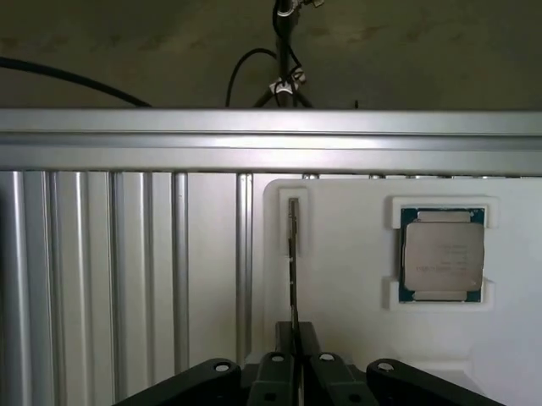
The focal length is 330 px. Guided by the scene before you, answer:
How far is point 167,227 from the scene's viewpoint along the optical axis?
8.11 inches

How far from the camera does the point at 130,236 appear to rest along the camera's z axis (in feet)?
0.679

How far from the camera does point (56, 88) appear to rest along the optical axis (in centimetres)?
105.5

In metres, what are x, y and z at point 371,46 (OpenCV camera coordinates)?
(0.315, -0.503, 1.033)

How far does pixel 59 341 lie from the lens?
0.212m

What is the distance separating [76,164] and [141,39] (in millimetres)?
1029

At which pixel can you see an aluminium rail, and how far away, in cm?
(169, 139), 20.4 cm

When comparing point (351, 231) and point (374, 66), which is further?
point (374, 66)

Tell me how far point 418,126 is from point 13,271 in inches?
10.57

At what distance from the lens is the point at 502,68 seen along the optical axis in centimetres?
101.9

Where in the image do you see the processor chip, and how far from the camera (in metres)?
(441, 254), 0.182 metres

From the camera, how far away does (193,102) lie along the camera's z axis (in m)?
1.047

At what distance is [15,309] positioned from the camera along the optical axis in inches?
8.36

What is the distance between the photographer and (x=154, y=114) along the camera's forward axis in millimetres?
202

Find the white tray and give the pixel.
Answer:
[355,354]

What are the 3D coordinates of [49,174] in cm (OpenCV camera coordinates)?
(-13.8, -2.0, 20.7)

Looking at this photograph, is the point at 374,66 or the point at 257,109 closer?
the point at 257,109

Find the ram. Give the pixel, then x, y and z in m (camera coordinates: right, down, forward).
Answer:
(292,254), at (0.012, 0.026, 0.186)

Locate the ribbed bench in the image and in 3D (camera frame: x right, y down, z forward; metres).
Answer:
[102, 279], at (-0.106, 0.046, 0.209)

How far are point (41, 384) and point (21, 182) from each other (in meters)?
0.132

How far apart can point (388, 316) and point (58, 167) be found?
220 mm

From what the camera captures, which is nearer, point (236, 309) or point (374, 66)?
point (236, 309)
